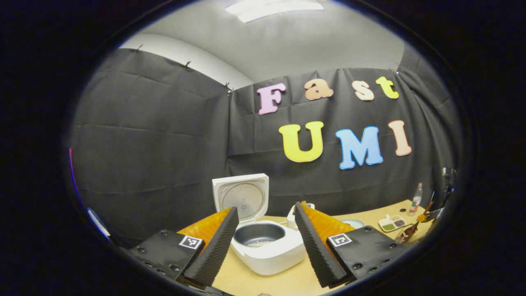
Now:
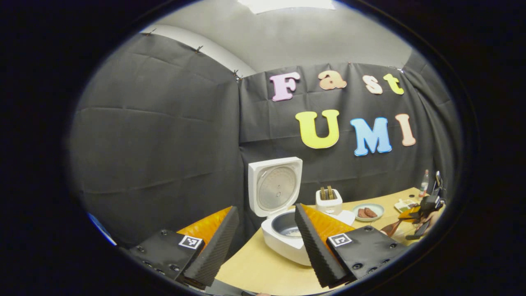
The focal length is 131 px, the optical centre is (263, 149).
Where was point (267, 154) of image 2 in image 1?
[254, 167]
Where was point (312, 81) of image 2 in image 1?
[298, 92]
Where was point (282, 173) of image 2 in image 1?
[246, 189]
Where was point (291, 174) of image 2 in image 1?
[256, 190]
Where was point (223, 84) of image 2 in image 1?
[213, 99]
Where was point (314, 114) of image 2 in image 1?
[297, 127]
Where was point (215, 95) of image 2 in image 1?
[204, 110]
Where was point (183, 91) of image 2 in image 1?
[172, 109]
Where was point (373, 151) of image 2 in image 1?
[361, 163]
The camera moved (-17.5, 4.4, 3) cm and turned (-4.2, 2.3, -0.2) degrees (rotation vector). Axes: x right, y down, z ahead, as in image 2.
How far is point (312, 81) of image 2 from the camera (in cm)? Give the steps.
In image 1: (298, 92)
Lens distortion: too large to triangulate
Estimated depth: about 100.2 cm
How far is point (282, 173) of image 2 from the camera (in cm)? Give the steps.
In image 1: (246, 189)
Lens distortion: too large to triangulate
Estimated depth: about 53.0 cm
